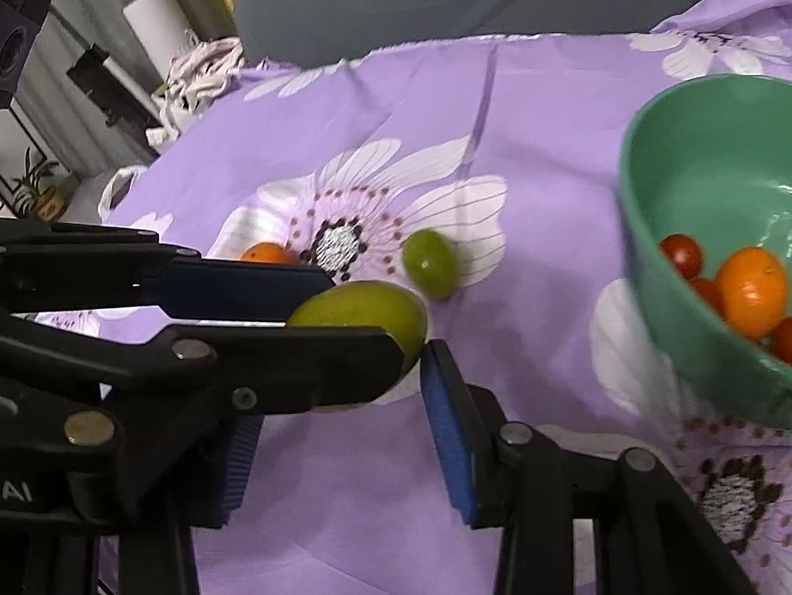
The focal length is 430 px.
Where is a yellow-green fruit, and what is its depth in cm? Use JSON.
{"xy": [384, 304], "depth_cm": 11.0}
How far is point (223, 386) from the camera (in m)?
0.070
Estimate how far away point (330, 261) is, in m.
0.306
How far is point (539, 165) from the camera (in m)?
0.264
